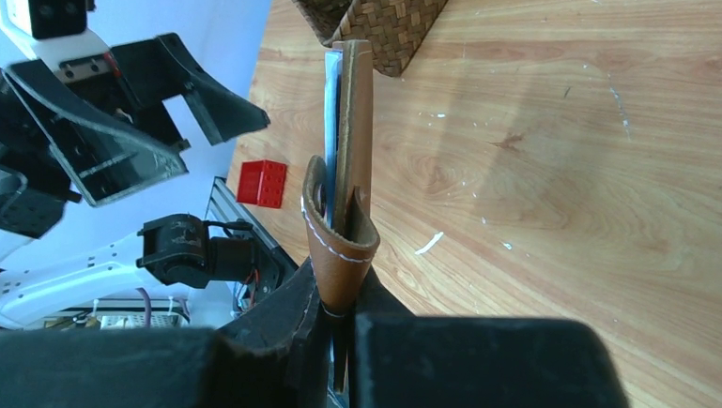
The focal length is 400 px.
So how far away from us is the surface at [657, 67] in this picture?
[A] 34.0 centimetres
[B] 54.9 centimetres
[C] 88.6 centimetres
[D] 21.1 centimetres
[D]
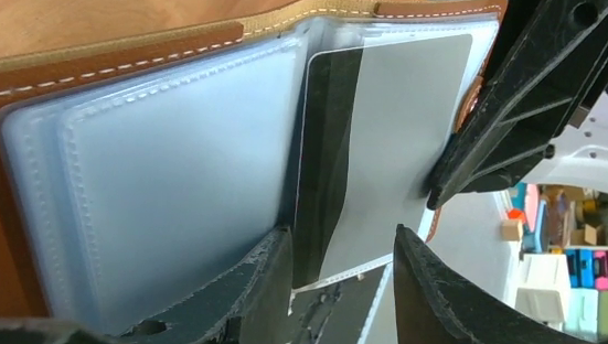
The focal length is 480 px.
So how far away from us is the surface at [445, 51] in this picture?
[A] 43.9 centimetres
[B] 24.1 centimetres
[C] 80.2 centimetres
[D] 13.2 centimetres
[D]
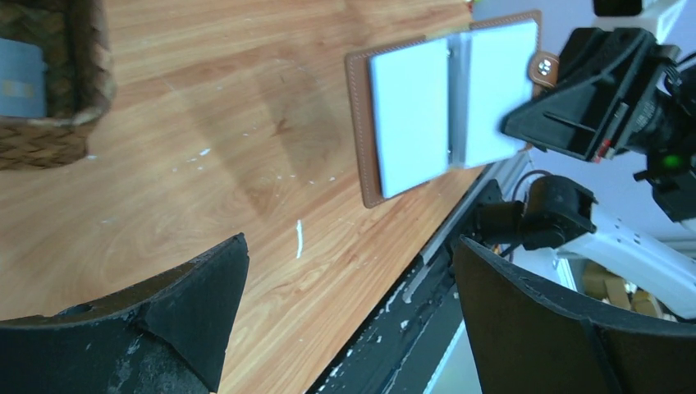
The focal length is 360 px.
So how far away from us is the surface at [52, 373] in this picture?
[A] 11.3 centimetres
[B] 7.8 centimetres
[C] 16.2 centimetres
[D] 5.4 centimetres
[D]
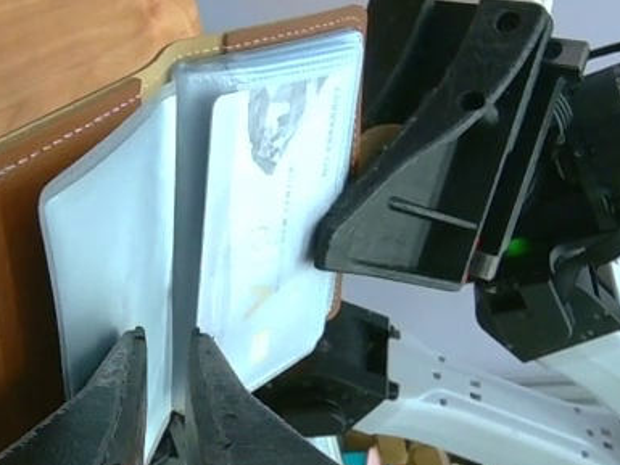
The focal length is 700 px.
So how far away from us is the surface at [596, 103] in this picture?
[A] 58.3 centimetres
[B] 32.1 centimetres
[B]
